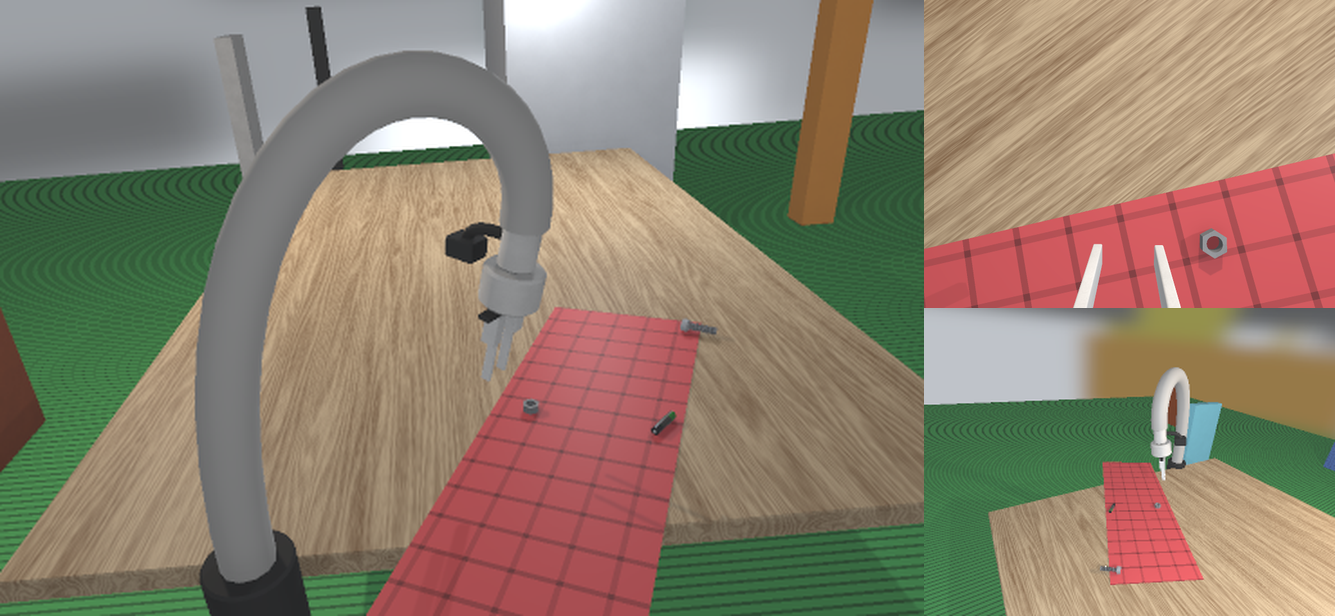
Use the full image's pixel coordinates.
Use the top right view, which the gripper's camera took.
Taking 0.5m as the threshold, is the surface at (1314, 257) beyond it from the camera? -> No.
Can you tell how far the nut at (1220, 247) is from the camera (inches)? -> Around 8.0in.
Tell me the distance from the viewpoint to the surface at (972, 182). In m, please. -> Around 0.232m.
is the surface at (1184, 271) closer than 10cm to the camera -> No.
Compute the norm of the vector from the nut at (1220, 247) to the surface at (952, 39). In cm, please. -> Around 32.2cm.
